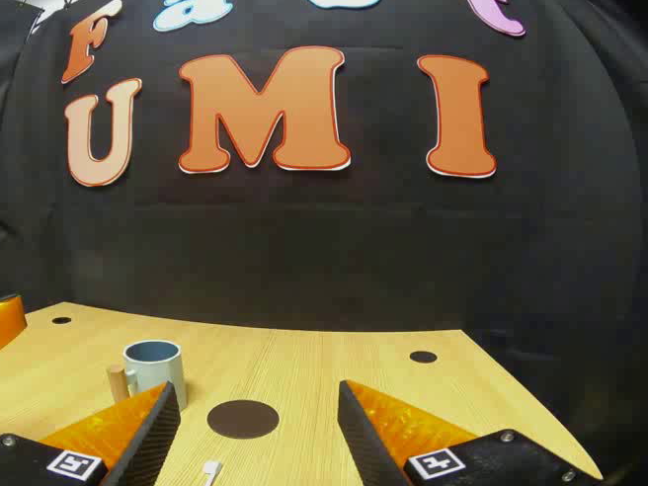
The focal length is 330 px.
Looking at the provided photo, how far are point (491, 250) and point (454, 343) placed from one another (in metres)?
0.202

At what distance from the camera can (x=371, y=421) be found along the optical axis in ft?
0.342

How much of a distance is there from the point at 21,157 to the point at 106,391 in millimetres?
848

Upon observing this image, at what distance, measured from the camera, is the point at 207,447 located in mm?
243

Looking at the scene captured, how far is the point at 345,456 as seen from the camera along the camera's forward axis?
0.251 metres

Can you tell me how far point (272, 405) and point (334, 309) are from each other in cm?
27.7

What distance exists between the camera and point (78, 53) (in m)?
0.538

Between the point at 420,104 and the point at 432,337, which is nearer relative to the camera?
the point at 420,104

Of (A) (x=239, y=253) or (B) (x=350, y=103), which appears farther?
(A) (x=239, y=253)

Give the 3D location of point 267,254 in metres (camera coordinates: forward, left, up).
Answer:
(0.581, 0.104, -0.024)

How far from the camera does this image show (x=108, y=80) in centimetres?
54.7

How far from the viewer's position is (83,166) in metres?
0.586

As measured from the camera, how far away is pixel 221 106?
534mm

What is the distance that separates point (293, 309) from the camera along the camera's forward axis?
601 mm

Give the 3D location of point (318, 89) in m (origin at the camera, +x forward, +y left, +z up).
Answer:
(0.512, -0.004, 0.312)

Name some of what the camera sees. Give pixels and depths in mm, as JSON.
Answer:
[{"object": "cup", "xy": [154, 367], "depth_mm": 278}, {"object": "dark round coaster", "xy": [243, 418], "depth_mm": 308}]

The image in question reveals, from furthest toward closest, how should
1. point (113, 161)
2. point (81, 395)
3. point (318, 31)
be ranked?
point (113, 161) → point (318, 31) → point (81, 395)

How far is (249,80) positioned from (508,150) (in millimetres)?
505
